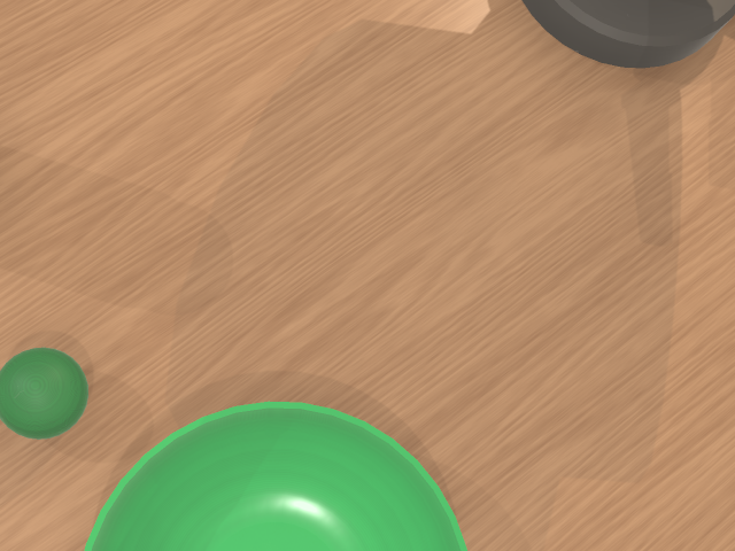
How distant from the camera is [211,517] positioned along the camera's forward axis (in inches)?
20.59

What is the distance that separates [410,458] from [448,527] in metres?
0.04

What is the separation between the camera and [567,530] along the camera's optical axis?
553mm

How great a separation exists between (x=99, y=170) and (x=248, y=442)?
16.4 centimetres

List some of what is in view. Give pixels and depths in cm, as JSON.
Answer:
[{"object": "ball", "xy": [41, 393], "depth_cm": 49.0}]

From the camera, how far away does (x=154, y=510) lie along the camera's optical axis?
50.6cm

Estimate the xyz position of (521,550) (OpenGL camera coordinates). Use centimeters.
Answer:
(7.8, -13.8, -54.7)

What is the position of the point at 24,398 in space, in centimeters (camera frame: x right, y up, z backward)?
(-15.4, -5.5, -48.9)

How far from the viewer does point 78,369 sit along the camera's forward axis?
50.8cm

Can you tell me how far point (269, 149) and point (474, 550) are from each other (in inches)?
9.19

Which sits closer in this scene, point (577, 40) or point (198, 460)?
point (198, 460)

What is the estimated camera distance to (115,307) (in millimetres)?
547

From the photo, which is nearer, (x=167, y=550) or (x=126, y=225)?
(x=167, y=550)

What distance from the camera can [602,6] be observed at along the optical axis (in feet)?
1.96

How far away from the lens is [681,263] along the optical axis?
60.2 centimetres

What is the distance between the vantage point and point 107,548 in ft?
1.59

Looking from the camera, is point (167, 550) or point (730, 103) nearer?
point (167, 550)

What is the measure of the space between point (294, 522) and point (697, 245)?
10.63 inches
